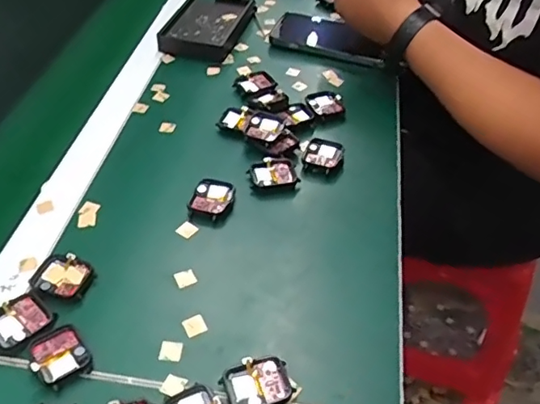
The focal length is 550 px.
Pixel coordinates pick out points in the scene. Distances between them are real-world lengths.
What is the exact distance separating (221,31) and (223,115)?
0.163 m

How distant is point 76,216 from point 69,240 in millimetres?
28

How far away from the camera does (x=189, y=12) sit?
2.440ft

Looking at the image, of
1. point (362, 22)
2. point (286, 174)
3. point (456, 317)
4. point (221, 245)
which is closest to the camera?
point (221, 245)

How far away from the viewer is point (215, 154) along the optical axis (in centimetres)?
56.2

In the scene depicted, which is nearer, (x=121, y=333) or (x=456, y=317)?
(x=121, y=333)

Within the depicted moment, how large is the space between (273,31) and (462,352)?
88.3cm

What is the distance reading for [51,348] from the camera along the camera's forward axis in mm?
396

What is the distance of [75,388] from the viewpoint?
379mm

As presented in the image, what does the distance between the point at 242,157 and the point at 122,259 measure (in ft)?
0.526

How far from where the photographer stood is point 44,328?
1.355 ft

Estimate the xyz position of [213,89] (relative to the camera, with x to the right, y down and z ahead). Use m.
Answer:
(-0.068, -0.134, 0.651)

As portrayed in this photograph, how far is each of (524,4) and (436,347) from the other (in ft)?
3.001

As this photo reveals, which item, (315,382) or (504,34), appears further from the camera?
(504,34)

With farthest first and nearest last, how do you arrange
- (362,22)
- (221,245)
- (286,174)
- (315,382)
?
1. (362,22)
2. (286,174)
3. (221,245)
4. (315,382)

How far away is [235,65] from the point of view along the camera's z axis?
683mm

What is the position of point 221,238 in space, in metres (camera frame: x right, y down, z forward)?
(-0.043, 0.033, 0.485)

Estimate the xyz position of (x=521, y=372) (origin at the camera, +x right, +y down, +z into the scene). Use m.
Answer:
(0.552, 0.373, 1.198)

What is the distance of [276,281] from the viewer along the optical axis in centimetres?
45.1

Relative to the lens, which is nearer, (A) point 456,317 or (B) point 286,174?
(B) point 286,174

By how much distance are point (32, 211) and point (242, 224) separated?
0.195 meters

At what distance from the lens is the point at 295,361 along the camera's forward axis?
0.397 m

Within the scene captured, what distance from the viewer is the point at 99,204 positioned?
510 millimetres
